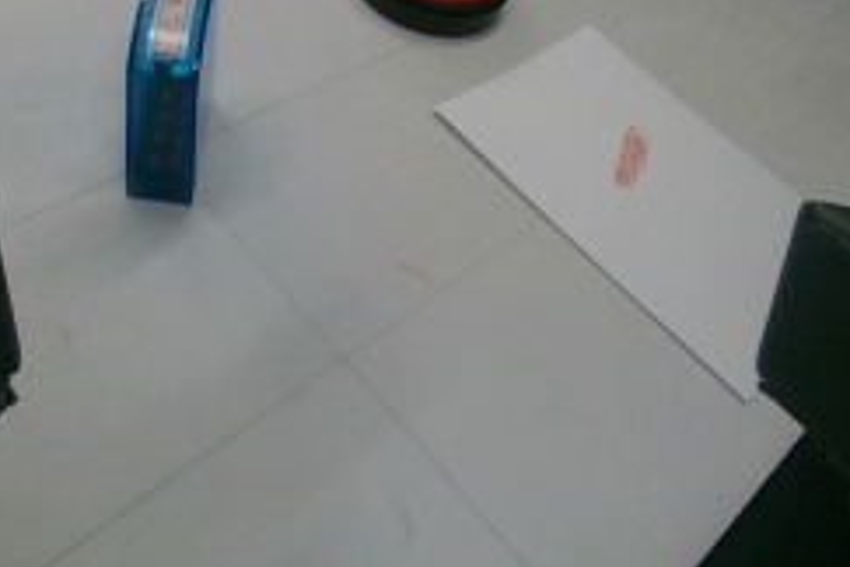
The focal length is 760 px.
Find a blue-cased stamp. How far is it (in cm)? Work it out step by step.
Location: (169, 82)
Edges: (126, 78), (206, 84)
Size in pixels = sqrt((206 - 126)^2 + (84 - 78)^2) = 80 px
Real size: about 2.1 cm
Distance = focal length * real size / size in pixels = 760 * 2.1 / 80 = 19.9 cm
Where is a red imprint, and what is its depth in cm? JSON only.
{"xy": [638, 145], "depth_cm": 30.1}
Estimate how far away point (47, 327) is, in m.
0.209
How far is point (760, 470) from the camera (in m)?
0.231
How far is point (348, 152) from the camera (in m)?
0.267
